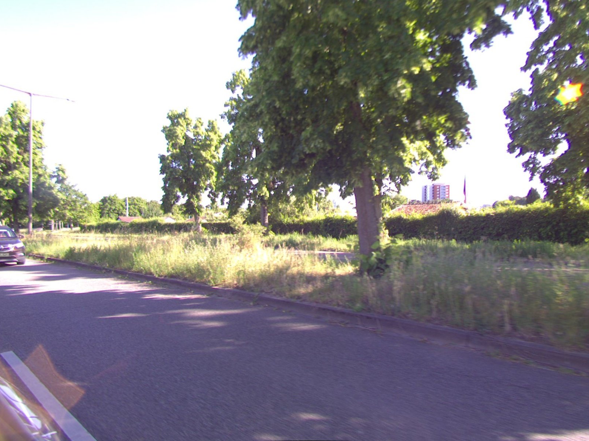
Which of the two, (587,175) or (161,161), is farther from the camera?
(161,161)

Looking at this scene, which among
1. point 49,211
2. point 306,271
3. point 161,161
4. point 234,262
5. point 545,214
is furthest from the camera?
point 161,161

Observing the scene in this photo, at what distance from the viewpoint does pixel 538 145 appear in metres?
16.3

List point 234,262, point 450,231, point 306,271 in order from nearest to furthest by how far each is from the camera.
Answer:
point 306,271 < point 234,262 < point 450,231

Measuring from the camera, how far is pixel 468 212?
23.5m

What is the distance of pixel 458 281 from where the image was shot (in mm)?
5611

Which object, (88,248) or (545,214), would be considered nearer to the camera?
(88,248)

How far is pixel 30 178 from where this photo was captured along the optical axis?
29772 mm

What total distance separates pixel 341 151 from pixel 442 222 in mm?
19750

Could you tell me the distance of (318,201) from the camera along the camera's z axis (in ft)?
110

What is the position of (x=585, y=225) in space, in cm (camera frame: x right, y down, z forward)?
(1564, 24, 1902)

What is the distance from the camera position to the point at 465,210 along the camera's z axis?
23562 mm

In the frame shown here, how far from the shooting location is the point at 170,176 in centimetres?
3837

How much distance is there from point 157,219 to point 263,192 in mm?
36253

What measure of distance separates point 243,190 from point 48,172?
17.0 m

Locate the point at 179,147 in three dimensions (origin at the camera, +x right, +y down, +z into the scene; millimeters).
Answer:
(-13177, -8197, 42872)

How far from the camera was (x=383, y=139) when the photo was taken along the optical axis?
6.33m

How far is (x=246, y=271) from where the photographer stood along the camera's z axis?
885 cm

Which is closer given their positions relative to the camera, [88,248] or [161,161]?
[88,248]

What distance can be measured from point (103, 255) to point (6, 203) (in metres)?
23.1

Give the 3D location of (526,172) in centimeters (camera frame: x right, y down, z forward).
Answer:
(1244, -250, 1909)

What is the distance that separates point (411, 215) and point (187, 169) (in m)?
23.5

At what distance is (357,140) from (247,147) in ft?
77.9
